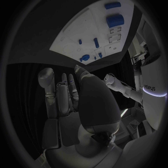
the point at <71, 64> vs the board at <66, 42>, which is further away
The point at <71, 64> is the farther one.

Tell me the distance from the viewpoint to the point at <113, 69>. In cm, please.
Maybe 102.9 centimetres.

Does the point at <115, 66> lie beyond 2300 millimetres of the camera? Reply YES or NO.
NO

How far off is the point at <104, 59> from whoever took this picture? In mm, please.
Around 467 millimetres.

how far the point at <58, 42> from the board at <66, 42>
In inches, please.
I get 1.4 inches.

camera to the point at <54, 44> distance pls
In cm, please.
About 16.2 centimetres from the camera.

